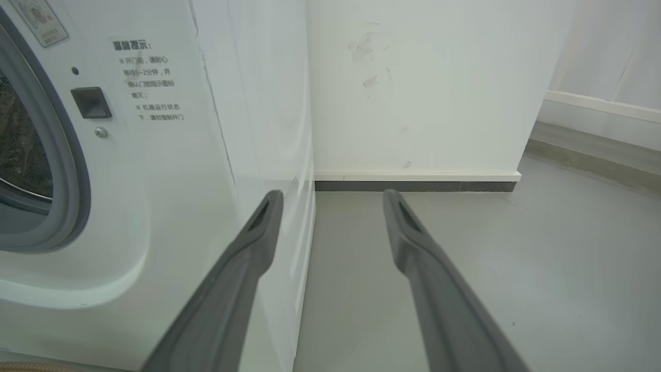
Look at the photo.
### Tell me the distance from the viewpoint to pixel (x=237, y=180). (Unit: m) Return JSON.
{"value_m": 0.199}

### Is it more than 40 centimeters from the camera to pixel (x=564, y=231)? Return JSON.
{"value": true}

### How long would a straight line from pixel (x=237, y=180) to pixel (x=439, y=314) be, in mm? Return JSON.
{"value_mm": 171}

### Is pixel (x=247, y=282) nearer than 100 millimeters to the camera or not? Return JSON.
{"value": true}

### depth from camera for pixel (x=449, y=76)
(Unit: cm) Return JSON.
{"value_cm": 70.3}

